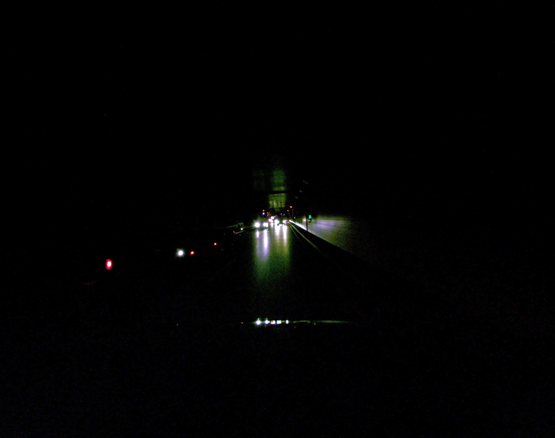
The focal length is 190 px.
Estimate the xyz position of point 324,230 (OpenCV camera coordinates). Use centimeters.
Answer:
(261, 50, 1106)

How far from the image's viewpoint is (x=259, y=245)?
39.7ft

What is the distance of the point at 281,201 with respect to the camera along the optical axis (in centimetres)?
3653

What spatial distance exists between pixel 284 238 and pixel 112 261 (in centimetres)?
1306

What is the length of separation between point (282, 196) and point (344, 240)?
67.6ft

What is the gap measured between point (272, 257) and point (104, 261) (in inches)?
247

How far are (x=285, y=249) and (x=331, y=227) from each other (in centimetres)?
273

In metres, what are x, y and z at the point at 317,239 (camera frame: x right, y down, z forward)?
(2.57, 1.21, 12.92)

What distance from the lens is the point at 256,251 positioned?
1000cm

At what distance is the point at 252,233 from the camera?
22.5 metres

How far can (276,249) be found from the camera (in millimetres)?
10249

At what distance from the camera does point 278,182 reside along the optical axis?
1637 centimetres

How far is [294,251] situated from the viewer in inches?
379

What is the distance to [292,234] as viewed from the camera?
18.9m

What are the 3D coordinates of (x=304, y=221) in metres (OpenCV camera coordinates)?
(2.93, 0.03, 21.98)

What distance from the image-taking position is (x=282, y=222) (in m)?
43.2
